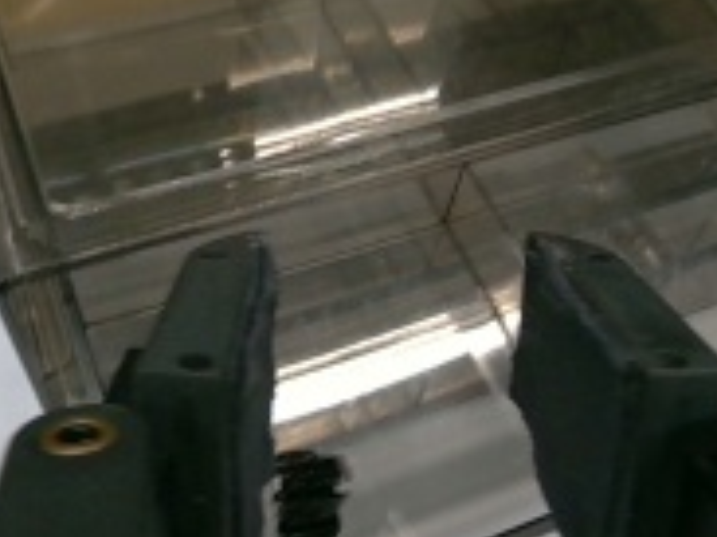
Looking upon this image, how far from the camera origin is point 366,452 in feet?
0.698

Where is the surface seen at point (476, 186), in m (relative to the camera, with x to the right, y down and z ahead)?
(0.021, -0.015, 0.157)

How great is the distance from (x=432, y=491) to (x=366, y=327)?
5.7 centimetres

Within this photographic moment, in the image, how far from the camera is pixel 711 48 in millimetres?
159

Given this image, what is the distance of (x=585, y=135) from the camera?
0.523ft

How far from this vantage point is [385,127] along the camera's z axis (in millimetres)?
139

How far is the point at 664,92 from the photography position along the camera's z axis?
0.152m

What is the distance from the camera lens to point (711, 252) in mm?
215

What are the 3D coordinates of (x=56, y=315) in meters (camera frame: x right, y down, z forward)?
(-0.042, 0.007, 0.116)

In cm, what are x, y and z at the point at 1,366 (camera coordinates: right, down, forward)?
(-9.3, 2.6, 21.8)

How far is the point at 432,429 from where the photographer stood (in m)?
0.219

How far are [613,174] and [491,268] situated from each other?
0.030m

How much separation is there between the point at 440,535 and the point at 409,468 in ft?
0.060

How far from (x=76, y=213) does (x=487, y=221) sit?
79mm

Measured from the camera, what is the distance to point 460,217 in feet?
0.529

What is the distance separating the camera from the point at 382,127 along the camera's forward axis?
13.9cm
